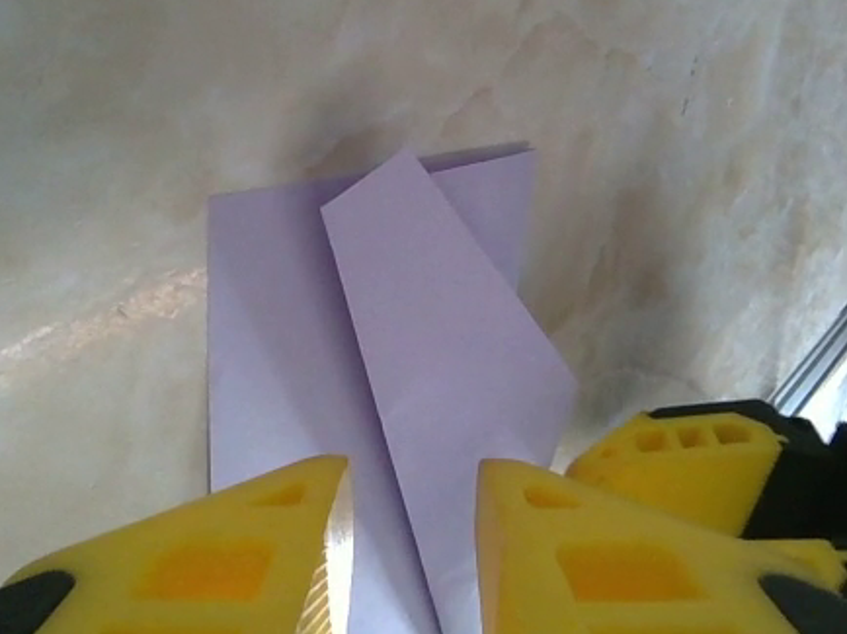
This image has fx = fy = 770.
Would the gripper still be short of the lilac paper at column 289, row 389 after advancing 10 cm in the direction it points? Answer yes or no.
no
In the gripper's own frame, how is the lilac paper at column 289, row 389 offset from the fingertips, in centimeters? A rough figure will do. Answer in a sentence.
The gripper should go 3 cm left, 3 cm down and 6 cm forward.
